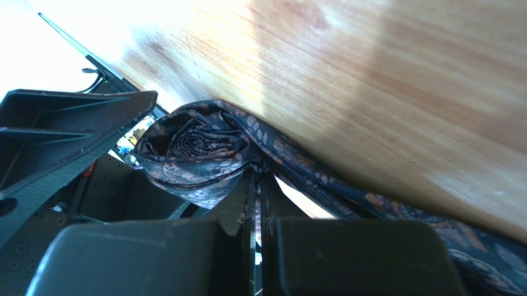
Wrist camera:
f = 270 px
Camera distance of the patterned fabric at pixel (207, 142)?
Around 5.3 inches.
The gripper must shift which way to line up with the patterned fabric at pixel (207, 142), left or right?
Left!
